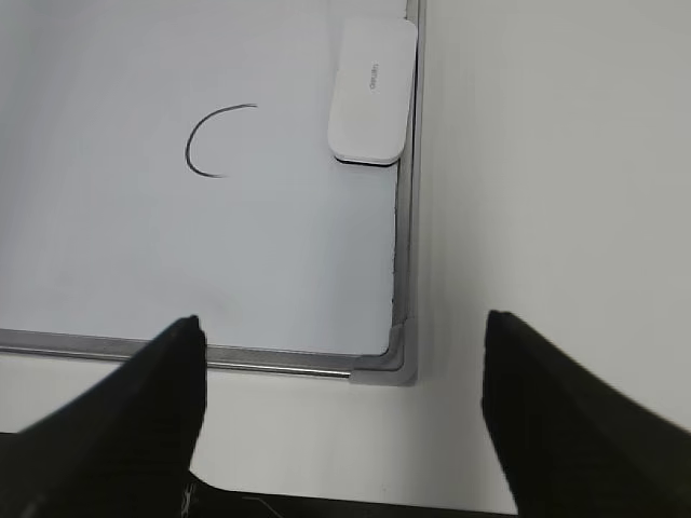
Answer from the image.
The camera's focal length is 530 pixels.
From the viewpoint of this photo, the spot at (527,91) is 45.9 cm away.
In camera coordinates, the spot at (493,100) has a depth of 45.7 cm.
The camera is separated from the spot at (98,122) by 45.6 cm.
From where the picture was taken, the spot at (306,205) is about 42.3 cm away.
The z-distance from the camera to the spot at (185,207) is 42.7 cm.
